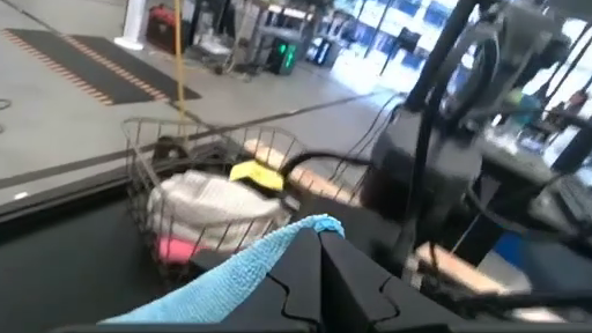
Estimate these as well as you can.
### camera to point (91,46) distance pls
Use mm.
3404 millimetres

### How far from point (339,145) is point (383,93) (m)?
2.296 metres

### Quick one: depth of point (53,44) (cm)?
313.2 centimetres

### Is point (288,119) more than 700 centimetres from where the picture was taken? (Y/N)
N

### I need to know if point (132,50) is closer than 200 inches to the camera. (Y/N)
Y

